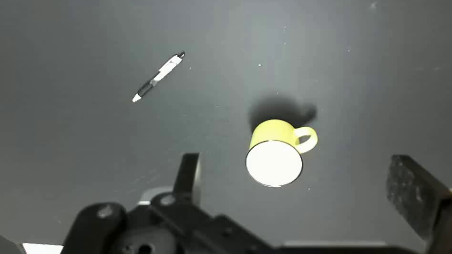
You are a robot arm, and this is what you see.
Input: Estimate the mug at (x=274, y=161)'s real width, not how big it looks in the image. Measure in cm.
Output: around 8.7 cm
